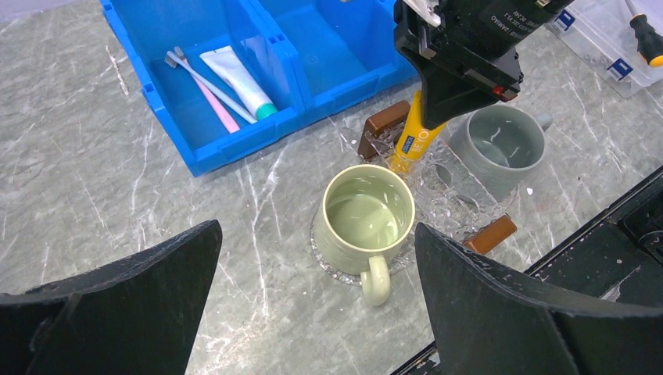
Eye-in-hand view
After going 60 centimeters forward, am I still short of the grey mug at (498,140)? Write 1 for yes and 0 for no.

0

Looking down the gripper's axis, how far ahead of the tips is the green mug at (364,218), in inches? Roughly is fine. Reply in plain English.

In the gripper's forward direction, the gap from the tips to the green mug at (364,218) measures 6 inches.

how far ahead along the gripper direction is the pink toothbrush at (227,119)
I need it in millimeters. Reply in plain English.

Looking down the gripper's axis, the fingertips are behind the pink toothbrush at (227,119) by 276 millimeters.

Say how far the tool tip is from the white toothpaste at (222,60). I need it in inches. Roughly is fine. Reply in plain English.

Straight-line range from the fingertips to the white toothpaste at (222,60): 16 inches.

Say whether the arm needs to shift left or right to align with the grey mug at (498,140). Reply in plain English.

Relative to the end effector, the grey mug at (498,140) falls on the right.

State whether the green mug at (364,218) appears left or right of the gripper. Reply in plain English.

With respect to the fingers, the green mug at (364,218) is located on the right.

